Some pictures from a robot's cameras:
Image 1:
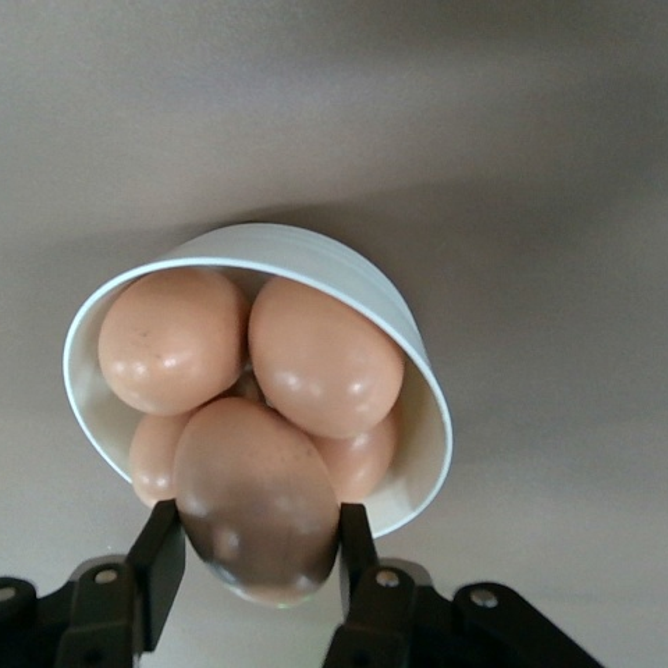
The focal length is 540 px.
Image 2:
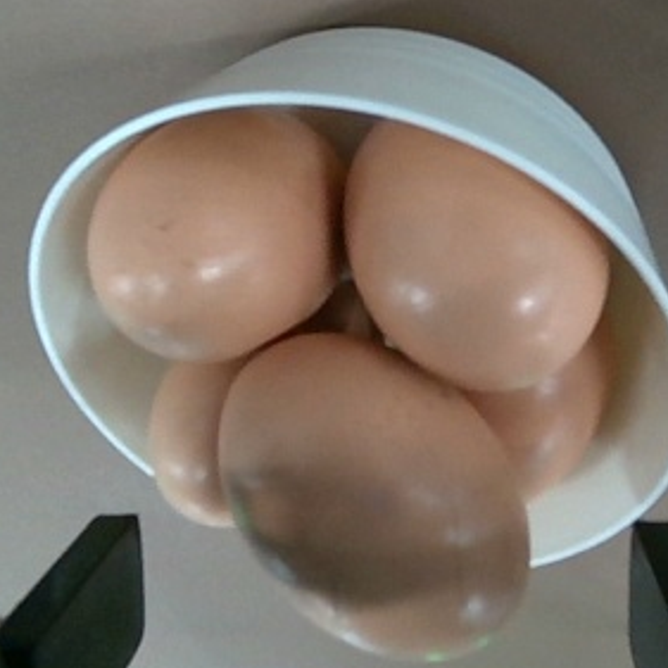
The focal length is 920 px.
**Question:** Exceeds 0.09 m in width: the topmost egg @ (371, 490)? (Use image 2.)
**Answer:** no

